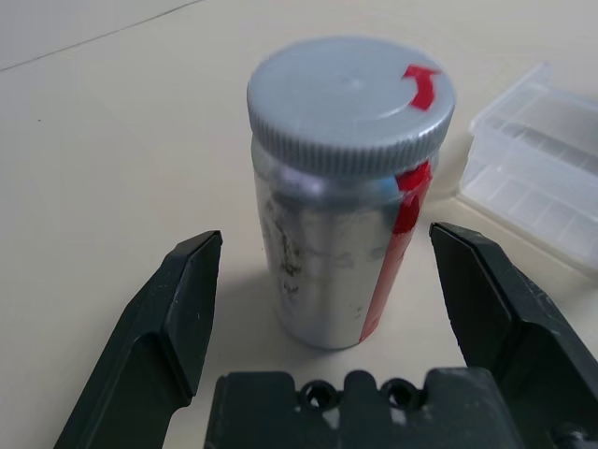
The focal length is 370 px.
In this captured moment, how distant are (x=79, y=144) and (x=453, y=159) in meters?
0.27

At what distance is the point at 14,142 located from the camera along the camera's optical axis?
0.26m

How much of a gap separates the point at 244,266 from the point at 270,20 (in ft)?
1.06

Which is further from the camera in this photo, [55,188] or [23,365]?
[55,188]

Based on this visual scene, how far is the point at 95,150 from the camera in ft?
0.86

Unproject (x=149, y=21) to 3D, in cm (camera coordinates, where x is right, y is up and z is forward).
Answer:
(-16.1, 21.9, 39.2)

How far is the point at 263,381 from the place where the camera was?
64 mm

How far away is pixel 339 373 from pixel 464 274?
9.2cm

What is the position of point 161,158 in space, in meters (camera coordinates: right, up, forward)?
(-0.097, 0.047, 0.258)

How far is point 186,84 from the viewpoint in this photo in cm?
31.8

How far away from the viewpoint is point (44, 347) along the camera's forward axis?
172 millimetres

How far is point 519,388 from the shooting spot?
80 mm

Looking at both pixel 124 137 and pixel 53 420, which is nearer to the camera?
pixel 53 420

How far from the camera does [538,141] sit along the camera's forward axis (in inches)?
10.66

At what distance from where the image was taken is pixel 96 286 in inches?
7.59

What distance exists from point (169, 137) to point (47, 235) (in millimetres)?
105

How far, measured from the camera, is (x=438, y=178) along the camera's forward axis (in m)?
0.24

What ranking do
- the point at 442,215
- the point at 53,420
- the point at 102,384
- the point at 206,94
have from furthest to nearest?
the point at 206,94, the point at 442,215, the point at 53,420, the point at 102,384

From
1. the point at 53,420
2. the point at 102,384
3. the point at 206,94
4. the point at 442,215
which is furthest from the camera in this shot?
the point at 206,94

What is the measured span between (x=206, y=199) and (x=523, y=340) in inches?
7.66

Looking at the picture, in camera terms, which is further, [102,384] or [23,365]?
[23,365]

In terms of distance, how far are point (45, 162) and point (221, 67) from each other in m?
0.17

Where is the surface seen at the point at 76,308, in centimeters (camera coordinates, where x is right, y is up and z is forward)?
(-11.3, -4.1, 18.4)
